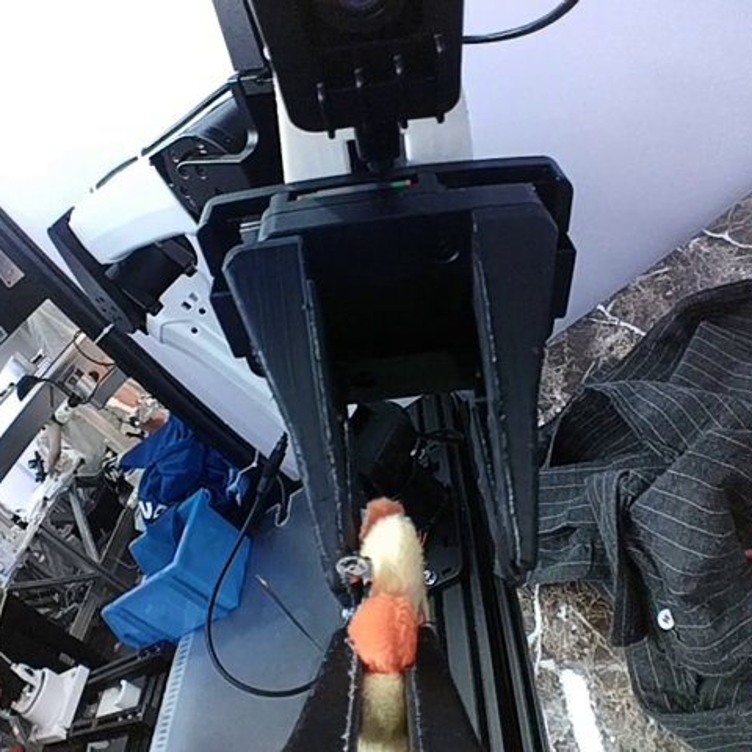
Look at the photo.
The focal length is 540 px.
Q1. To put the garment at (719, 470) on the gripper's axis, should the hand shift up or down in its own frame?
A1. down

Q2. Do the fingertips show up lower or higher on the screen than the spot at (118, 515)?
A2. lower

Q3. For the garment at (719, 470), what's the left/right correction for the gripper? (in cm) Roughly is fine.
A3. 15 to the right

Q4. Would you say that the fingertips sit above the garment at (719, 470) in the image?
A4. no

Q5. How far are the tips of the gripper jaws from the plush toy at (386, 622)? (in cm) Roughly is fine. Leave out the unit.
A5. 2

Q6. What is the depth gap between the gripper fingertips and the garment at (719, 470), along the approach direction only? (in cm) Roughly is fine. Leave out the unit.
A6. 11

